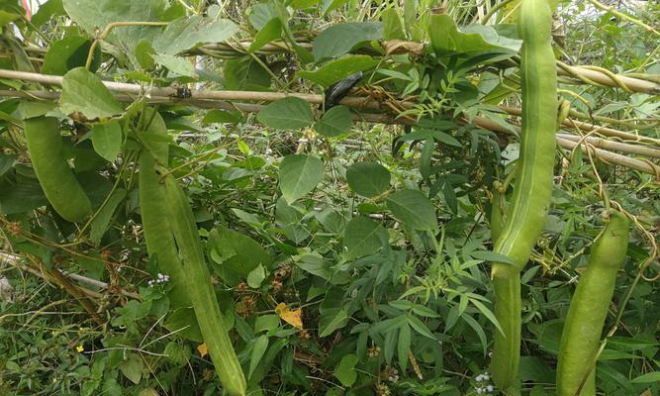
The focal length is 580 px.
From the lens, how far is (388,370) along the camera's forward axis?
123 centimetres

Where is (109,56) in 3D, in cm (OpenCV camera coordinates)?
(-42, -27, 110)

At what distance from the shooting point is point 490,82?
3.48ft

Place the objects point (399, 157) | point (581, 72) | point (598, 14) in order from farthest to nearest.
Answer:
1. point (598, 14)
2. point (399, 157)
3. point (581, 72)

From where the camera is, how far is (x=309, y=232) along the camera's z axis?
1355mm

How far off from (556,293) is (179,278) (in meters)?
0.80

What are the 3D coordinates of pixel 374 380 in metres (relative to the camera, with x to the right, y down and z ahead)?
(0.10, 0.40, 1.25)

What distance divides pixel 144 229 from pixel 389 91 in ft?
1.69

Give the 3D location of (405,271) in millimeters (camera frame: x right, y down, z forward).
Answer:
(138, 135, 1052)

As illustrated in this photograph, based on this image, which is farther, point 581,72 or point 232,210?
point 232,210

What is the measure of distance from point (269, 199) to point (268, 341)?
1.45ft

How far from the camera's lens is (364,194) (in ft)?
3.60

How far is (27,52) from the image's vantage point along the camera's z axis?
98 centimetres

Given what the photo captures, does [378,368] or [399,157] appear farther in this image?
[399,157]

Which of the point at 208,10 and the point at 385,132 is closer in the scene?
the point at 208,10

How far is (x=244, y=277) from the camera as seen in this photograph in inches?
51.6

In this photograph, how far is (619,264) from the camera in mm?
988

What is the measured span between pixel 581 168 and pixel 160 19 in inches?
29.9

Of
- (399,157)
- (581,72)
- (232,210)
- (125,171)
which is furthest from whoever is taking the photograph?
(399,157)

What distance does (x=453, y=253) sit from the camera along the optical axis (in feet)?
3.15

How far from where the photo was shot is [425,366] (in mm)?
1267

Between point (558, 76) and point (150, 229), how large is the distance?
769 mm

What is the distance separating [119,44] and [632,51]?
53.3 inches
